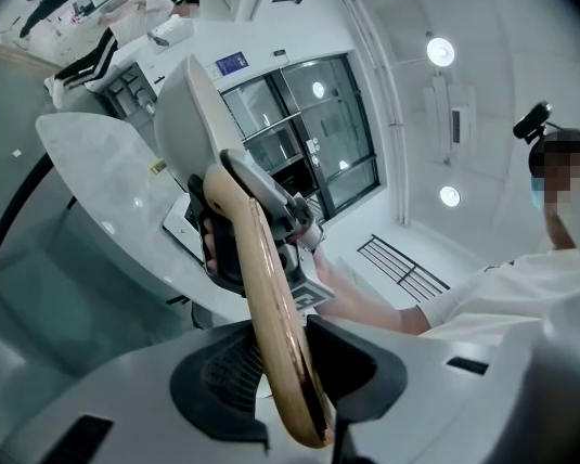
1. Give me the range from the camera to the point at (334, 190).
around 402.6 cm
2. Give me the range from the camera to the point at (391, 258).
around 392.1 cm
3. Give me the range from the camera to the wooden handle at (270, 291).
around 9.2 cm
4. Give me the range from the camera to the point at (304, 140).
around 312.2 cm
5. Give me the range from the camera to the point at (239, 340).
around 7.5 cm
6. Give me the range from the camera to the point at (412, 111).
around 257.3 cm
